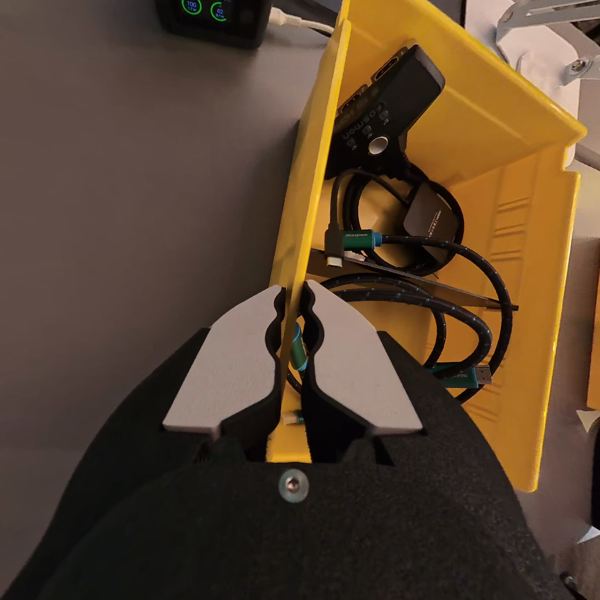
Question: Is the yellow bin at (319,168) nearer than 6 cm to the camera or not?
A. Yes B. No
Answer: B.

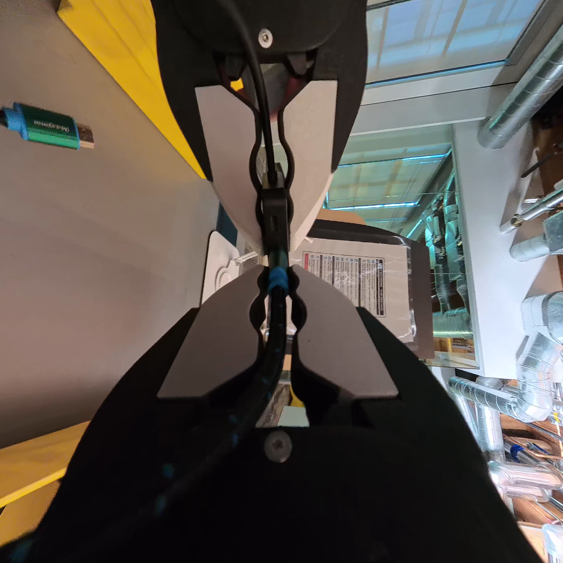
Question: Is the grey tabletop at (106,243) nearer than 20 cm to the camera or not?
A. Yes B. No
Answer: B.

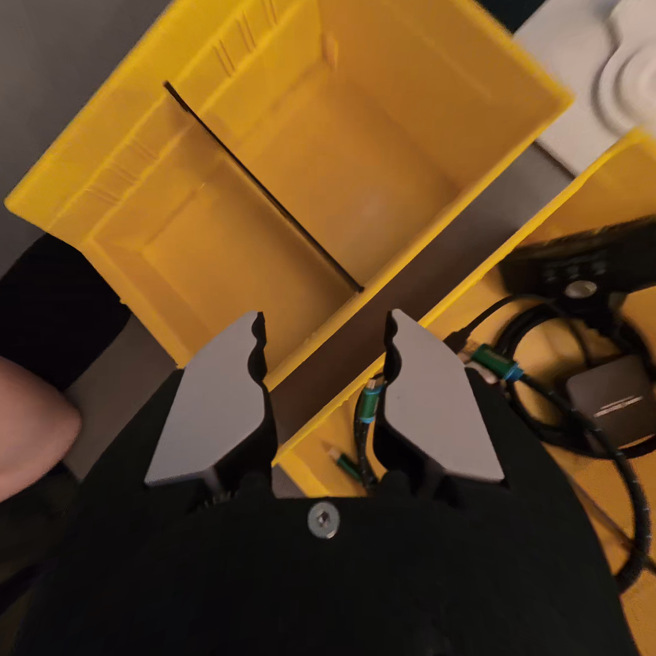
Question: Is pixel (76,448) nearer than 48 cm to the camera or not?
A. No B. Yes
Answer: B.

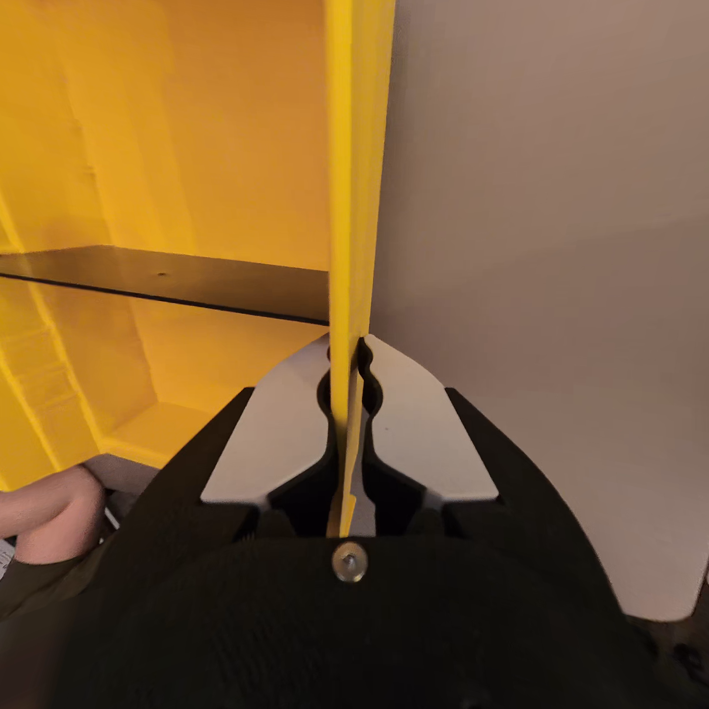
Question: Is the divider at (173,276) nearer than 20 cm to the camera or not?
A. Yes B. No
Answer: A.

